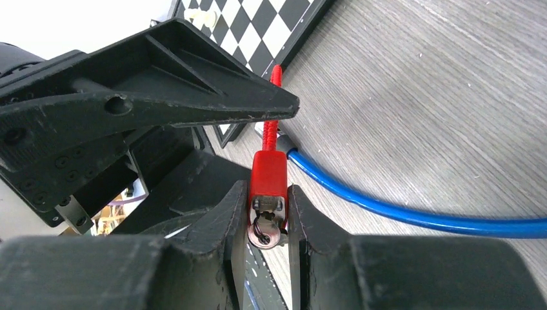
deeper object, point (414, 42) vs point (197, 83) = point (414, 42)
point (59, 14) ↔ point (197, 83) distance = 68cm
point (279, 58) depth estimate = 32cm
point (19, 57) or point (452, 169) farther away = point (452, 169)
